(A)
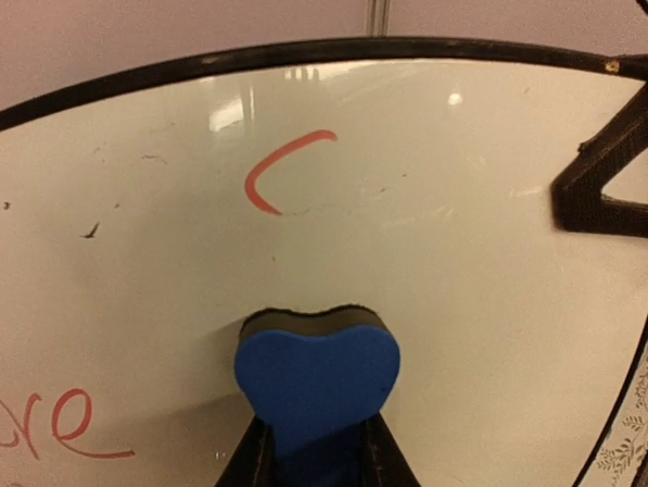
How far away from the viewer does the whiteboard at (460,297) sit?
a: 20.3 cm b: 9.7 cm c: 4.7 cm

b

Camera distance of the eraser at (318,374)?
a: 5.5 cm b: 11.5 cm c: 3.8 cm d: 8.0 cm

d

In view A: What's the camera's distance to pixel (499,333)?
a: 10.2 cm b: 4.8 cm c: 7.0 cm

a

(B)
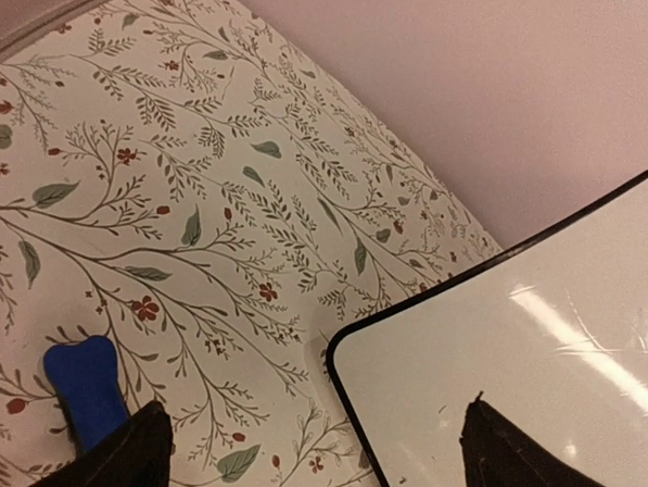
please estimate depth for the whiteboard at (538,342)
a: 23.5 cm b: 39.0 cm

a

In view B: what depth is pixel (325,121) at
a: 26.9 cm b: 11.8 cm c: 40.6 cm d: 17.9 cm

c

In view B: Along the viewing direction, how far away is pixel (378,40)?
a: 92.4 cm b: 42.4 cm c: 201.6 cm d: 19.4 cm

b

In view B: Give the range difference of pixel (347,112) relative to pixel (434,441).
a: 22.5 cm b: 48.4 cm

a

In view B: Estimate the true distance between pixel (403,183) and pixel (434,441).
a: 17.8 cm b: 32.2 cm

b

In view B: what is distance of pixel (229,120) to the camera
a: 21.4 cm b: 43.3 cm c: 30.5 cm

c

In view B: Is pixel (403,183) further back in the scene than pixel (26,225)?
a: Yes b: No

a

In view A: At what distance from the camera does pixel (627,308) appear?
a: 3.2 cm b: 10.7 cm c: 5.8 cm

b

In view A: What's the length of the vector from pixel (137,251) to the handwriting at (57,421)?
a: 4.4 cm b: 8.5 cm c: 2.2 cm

b

